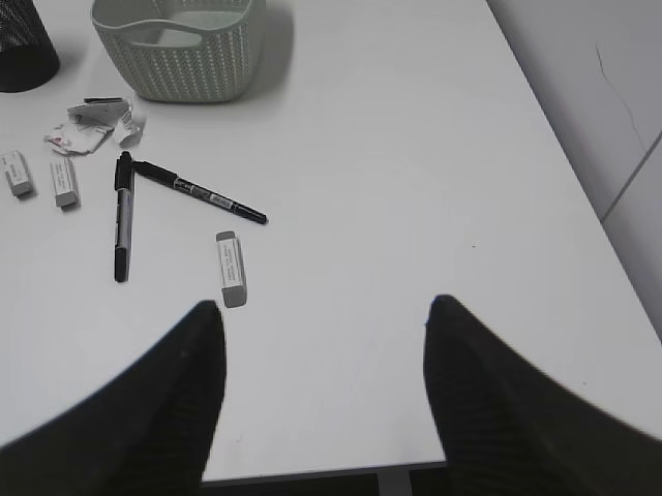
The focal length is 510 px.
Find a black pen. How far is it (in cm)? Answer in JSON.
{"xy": [155, 173], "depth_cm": 45.7}
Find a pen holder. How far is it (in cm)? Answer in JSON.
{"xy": [28, 57], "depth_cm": 52.7}
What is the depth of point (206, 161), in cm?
47.6
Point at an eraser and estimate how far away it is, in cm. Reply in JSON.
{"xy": [12, 162], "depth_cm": 46.0}
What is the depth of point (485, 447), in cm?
8.4
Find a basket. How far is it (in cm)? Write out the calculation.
Location: (178, 51)
Edge pixels: (108, 51), (261, 51)
Size in pixels = 261 - 108 = 153 px
Physical size ~ 14.3 cm
Depth = focal length * physical size / size in pixels = 510 * 14.3 / 153 = 47.7 cm
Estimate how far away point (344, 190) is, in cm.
45.3
